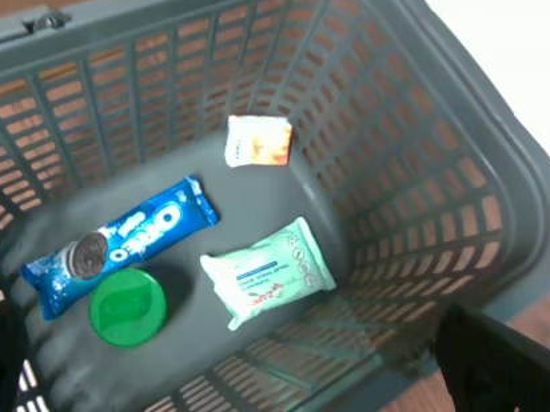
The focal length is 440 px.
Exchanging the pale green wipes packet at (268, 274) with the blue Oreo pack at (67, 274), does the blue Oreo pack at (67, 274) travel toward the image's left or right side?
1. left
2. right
2

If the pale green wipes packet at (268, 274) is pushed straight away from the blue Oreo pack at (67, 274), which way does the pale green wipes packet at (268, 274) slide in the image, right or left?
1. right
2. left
1

